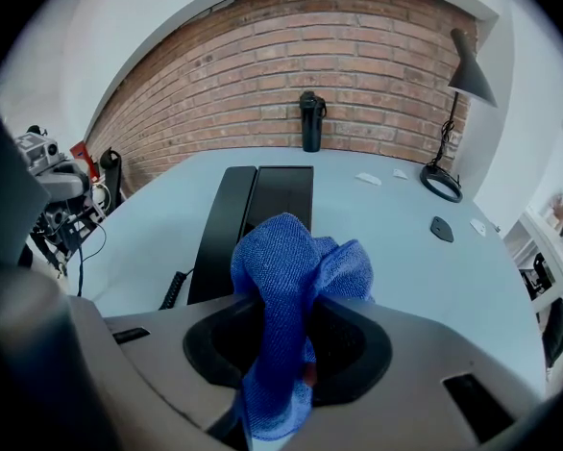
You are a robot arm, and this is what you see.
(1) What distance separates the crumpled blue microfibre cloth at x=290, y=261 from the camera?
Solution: Close to 94 mm.
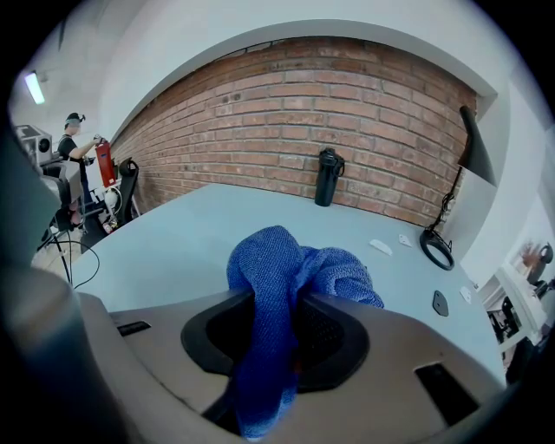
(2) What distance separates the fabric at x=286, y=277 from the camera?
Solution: Close to 93 mm.
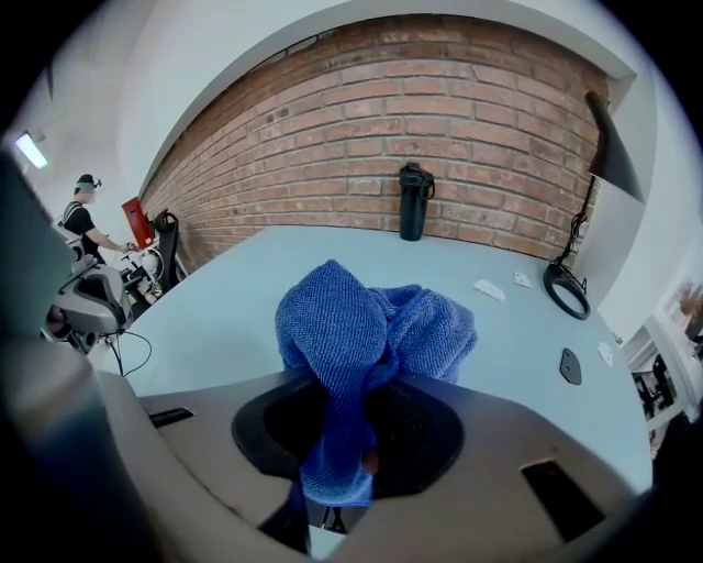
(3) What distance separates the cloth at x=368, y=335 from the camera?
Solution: Close to 93 mm.
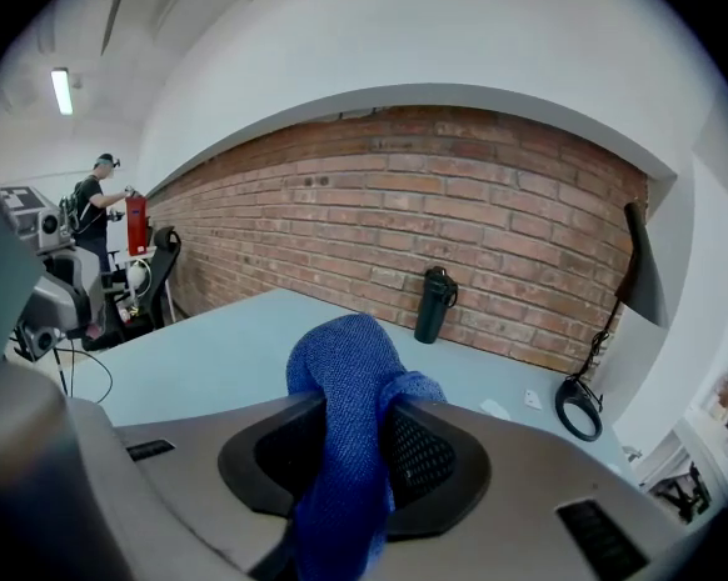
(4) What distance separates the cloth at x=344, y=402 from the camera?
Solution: Close to 80 mm.
